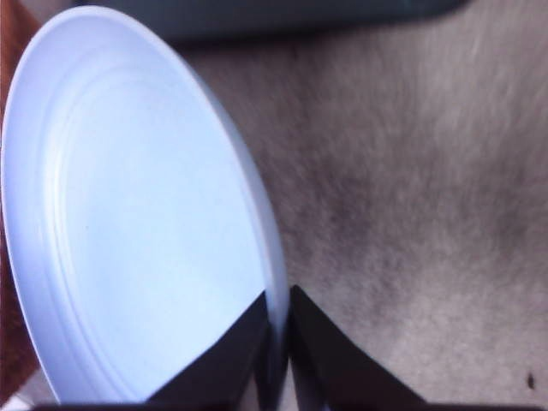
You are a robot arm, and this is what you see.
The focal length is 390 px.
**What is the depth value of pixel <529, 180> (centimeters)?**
I'd say 13.7 cm.

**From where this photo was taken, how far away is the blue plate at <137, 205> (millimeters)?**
It's roughly 176 mm from the lens.

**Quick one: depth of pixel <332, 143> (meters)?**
Its depth is about 0.178 m.

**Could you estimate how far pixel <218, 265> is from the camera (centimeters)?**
About 14.4 cm.

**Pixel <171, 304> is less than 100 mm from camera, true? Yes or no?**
no

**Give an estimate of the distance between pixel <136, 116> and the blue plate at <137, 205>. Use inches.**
I'd say 1.6 in.

